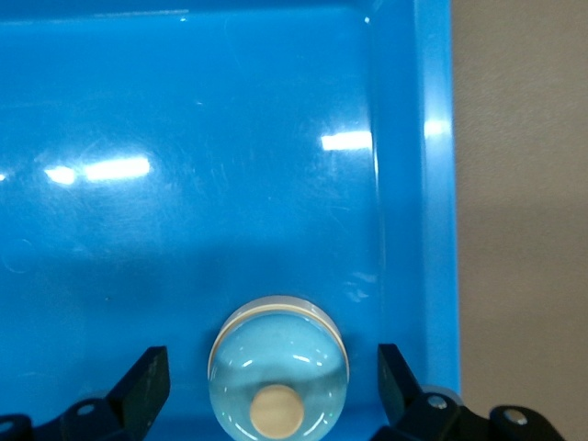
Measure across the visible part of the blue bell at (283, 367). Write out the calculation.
Real span ≈ 6.0 cm
Endpoints: (208, 367), (348, 367)
Span in the image = 348 - 208 = 140 px
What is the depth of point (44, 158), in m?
0.165
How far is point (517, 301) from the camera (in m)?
0.175
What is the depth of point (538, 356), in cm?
17.7
